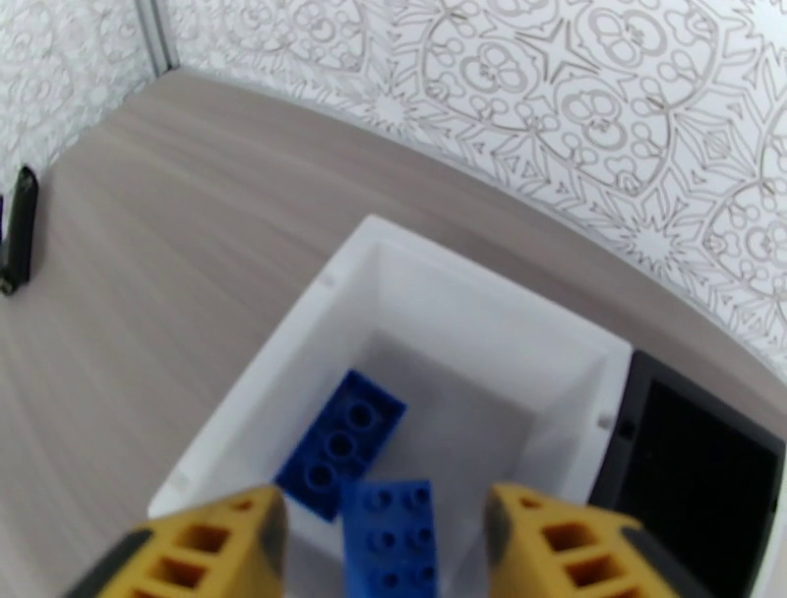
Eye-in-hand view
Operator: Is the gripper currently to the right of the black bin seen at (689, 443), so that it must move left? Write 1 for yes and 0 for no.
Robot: 0
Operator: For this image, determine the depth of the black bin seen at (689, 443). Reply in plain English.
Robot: The camera is separated from the black bin seen at (689, 443) by 0.142 meters.
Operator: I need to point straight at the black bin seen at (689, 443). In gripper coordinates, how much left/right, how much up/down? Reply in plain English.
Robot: The sideways and vertical offset from the gripper's axis to the black bin seen at (689, 443) is 0.138 meters right and 0.039 meters down.
